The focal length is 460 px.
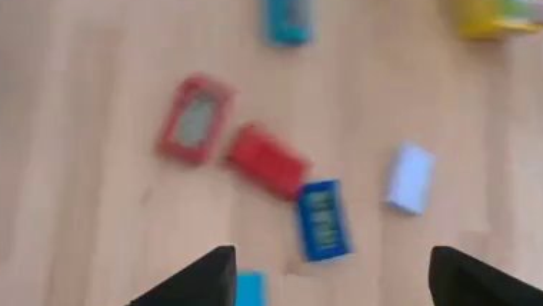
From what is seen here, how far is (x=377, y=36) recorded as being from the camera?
18.04 inches

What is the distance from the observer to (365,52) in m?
0.446

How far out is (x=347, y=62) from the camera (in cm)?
43.4

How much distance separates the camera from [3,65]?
0.309m

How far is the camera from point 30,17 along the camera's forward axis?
323 mm

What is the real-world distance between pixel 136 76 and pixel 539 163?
0.456m

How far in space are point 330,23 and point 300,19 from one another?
40 millimetres

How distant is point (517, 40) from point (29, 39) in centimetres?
52.5

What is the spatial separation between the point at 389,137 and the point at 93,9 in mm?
269

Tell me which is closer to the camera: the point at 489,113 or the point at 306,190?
the point at 306,190

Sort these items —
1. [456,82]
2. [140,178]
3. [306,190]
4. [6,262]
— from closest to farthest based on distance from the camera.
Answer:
[6,262] < [140,178] < [306,190] < [456,82]

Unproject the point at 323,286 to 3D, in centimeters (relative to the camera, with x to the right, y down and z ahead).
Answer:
(4.3, 10.9, 36.6)

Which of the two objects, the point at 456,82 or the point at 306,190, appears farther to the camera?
the point at 456,82

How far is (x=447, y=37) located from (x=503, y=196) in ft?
0.601

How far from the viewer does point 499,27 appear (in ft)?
1.578

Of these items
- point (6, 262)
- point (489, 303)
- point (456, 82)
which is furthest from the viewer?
point (456, 82)

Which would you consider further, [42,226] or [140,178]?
[140,178]

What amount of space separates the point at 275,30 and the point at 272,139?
0.330 feet

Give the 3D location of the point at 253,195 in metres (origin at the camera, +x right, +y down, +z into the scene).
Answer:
(-0.013, 0.033, 0.359)

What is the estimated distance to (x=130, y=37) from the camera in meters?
0.349

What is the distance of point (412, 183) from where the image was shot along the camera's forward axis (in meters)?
0.416

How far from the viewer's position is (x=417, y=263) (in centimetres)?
41.3

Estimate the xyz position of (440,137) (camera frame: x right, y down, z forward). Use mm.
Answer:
(173, -15, 463)
